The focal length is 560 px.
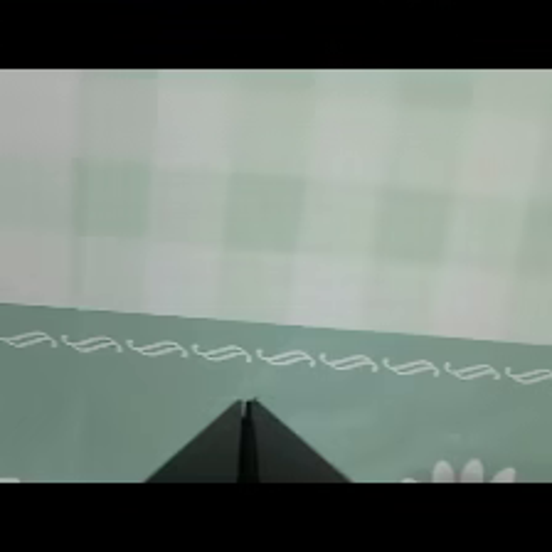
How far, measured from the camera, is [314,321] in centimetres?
32.3

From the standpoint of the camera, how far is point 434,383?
1.101 ft

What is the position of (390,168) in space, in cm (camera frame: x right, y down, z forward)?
(8.2, -7.5, 30.6)

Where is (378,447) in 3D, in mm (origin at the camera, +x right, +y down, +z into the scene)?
(84, 85, 344)

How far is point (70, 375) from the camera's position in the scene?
323 millimetres

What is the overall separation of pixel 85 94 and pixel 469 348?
256mm

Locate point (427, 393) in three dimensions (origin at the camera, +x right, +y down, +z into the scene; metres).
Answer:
(0.111, 0.051, 0.335)

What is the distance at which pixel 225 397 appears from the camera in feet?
1.088

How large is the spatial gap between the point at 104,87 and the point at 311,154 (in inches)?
4.45

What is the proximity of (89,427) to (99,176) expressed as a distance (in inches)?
5.65

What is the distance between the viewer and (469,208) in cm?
31.1

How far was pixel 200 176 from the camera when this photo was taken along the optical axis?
303mm

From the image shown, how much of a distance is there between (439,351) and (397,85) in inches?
5.92

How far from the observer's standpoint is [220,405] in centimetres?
33.2

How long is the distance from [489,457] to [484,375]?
2.12 inches

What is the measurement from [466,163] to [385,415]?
0.150 meters

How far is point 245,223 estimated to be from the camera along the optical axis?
0.310 metres

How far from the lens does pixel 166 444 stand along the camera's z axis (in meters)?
0.335
